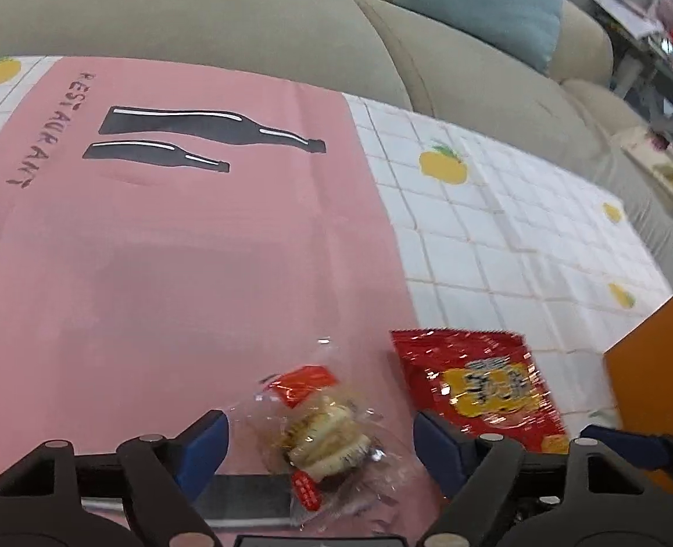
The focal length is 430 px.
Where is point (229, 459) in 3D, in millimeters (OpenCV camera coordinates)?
(-44, 76, 163)

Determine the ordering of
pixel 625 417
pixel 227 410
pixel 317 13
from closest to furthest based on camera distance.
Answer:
pixel 227 410 < pixel 625 417 < pixel 317 13

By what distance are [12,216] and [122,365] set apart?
0.120 meters

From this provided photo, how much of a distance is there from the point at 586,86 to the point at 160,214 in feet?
4.561

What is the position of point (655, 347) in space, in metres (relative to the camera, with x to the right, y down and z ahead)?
(0.237, 0.047, 0.254)

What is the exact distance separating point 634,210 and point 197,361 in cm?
85.2

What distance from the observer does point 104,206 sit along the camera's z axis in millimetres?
224

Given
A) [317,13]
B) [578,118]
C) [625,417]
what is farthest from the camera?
[578,118]

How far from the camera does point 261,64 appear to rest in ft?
1.383

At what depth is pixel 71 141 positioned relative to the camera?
0.819 feet

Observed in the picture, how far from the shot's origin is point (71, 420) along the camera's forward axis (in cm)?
14.7

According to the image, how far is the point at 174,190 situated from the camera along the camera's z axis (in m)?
0.250

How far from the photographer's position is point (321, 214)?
28.3 centimetres

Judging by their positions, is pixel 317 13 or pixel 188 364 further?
pixel 317 13

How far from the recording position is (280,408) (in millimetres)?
149

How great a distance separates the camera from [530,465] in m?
0.084

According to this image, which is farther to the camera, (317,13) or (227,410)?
(317,13)

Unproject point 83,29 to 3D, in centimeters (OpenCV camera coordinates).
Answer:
(-27.7, -28.3, 36.9)

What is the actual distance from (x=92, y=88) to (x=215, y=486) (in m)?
0.321

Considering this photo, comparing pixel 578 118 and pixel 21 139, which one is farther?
pixel 578 118

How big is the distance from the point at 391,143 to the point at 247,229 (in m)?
0.195

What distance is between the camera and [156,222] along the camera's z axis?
22.9 cm

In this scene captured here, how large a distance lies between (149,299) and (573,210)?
476mm
